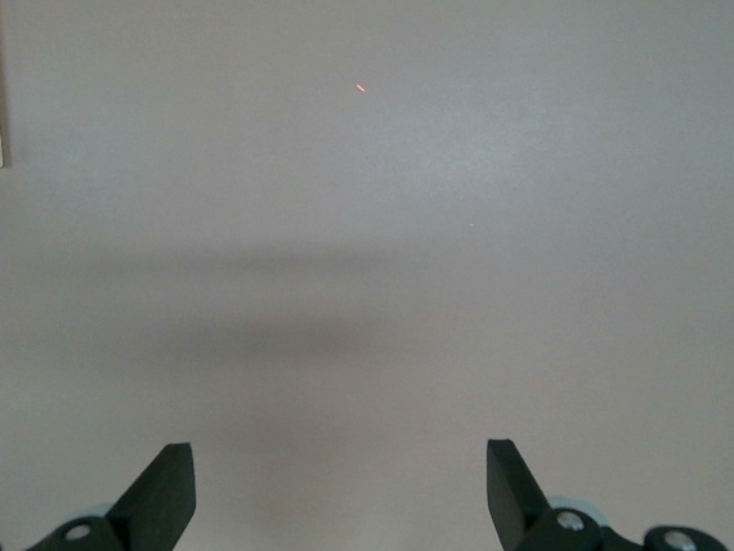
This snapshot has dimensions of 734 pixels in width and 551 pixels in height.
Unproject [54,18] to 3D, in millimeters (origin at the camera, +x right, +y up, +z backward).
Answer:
(-344, 283, -543)

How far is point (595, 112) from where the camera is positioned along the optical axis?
1.742 feet

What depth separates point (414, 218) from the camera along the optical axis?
560 mm

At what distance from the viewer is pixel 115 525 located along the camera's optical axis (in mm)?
115

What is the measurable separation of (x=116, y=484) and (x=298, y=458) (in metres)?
0.236

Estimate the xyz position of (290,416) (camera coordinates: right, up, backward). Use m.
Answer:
(-0.093, -0.171, -0.607)

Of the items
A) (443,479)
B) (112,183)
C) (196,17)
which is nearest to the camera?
(196,17)

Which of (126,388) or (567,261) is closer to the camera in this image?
(567,261)

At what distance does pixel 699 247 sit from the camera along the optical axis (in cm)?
54.9

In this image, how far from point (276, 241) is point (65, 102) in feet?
0.931

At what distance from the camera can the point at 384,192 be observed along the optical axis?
557mm

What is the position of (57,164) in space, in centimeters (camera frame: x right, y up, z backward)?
(-35.5, 12.8, -57.0)

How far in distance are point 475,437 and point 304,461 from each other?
211mm

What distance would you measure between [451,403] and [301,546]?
268mm

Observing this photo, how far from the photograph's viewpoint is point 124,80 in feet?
1.807

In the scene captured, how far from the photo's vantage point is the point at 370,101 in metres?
0.541

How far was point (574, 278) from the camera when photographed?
1.844 feet

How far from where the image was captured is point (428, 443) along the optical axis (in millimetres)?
604

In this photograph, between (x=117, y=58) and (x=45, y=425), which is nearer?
(x=117, y=58)

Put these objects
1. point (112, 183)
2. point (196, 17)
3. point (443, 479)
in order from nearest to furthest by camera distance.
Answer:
point (196, 17)
point (112, 183)
point (443, 479)

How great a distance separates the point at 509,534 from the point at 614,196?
503mm

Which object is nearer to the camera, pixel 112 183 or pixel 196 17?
pixel 196 17

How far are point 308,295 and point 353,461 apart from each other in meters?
0.213
